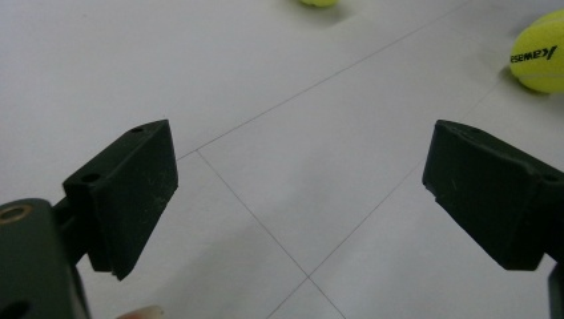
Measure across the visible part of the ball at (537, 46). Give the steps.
Physical size ≈ 5.7 cm
Opposite edges: (537, 20), (537, 91)
Size in pixels = 91 − 20 = 71 px
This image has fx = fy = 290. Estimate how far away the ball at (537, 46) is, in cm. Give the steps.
Depth = focal length × physical size ÷ size in pixels = 290 × 5.7 ÷ 71 = 23.3 cm
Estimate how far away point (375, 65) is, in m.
0.245
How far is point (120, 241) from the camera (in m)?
0.067
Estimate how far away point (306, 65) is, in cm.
23.0
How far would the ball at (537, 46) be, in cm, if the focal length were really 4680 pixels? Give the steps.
Depth = focal length × physical size ÷ size in pixels = 4680 × 5.7 ÷ 71 = 375.7 cm
